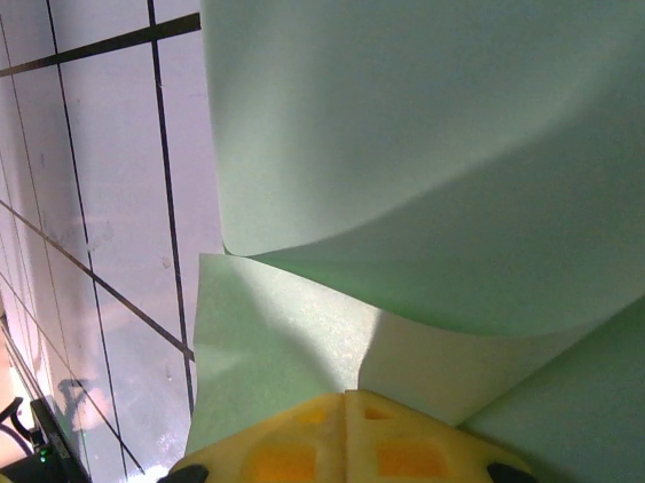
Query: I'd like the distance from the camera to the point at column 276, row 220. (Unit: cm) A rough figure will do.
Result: Approximately 10 centimeters
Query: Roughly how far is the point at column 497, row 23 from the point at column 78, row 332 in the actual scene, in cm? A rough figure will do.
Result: Approximately 29 centimeters
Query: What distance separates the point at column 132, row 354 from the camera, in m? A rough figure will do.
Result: Approximately 0.20 meters
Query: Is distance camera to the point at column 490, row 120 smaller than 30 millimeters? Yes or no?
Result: No
